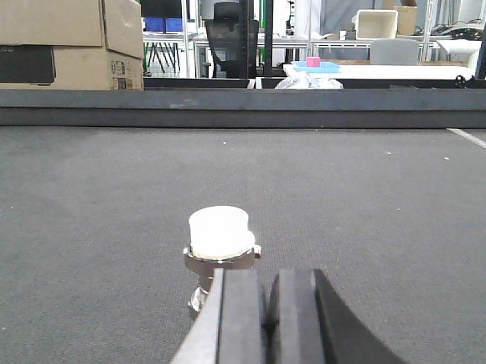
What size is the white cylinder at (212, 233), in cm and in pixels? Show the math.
Physical size: about 3.8 cm
Endpoints: (190, 239), (247, 226)
Apparent size = sqrt((247 - 190)^2 + (239 - 226)^2) = 58 px
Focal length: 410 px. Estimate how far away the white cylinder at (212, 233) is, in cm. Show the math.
Distance = focal length * physical size / apparent size = 410 * 3.8 / 58 = 26.9 cm
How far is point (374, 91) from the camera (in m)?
0.87
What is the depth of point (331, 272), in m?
0.40
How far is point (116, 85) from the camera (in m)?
0.90
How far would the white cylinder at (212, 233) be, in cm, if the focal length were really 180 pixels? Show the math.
Distance = focal length * physical size / apparent size = 180 * 3.8 / 58 = 11.8 cm
